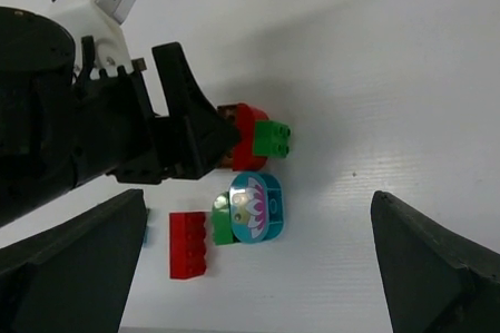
I want to know how far the green lego at 272,135 is from the camera.
(a) 7.4 inches
(b) 10.6 inches
(c) 5.1 inches
(d) 15.2 inches
-> d
I need the width of the green lego at 272,135.
(a) 1.3 inches
(b) 0.3 inches
(c) 0.6 inches
(d) 2.7 inches
-> a
